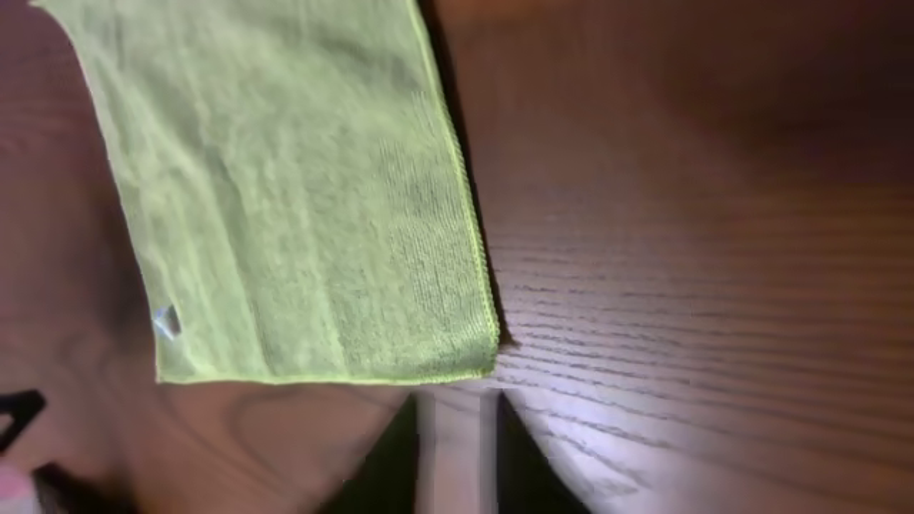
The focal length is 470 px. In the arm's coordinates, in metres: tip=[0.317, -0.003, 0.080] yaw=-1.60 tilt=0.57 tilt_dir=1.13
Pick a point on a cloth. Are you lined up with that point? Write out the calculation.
Cloth: pixel (277, 130)
Spot straight below the gripper: (582, 300)
Offset right in the picture ≈ -0.166 m
Offset up in the picture ≈ 0.066 m
Picture right, in the arm's axes = (cos(yaw), sin(yaw)) = (cos(-1.60), sin(-1.60)) = (-0.029, -1.000)
Picture up, in the arm's axes = (-sin(yaw), cos(yaw)) = (1.000, -0.029)
Move = offset right × picture right + offset up × picture up = -0.166 × (-0.029, -1.000) + 0.066 × (1.000, -0.029) = (0.071, 0.164) m
Target = tip + move = (0.317, -0.003) + (0.071, 0.164) = (0.388, 0.161) m
Length of the move = √(0.071² + 0.164²) = 0.179 m
Lined up (within 0.02 m)? 0.179 ≥ 0.02, so no
